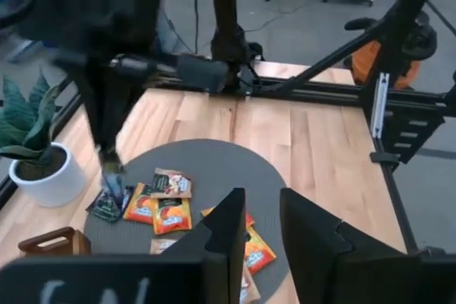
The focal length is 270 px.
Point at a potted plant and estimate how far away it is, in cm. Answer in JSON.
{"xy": [12, 127], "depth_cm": 37.4}
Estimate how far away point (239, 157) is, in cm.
58.9
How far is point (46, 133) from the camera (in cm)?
40.5
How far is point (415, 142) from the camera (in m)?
0.773
